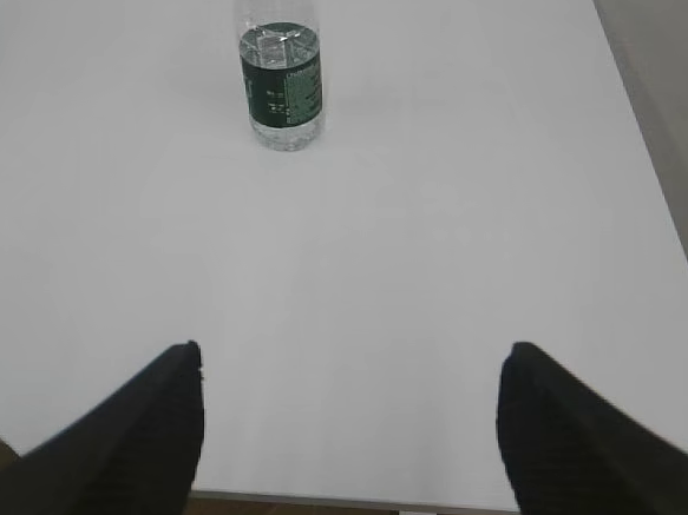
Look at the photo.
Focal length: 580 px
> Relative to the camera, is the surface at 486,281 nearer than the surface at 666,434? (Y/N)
N.
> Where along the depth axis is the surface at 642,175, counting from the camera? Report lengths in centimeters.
46.0 centimetres.
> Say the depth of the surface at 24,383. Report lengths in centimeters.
35.2 centimetres.
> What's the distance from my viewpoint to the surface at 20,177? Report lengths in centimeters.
44.6 centimetres.
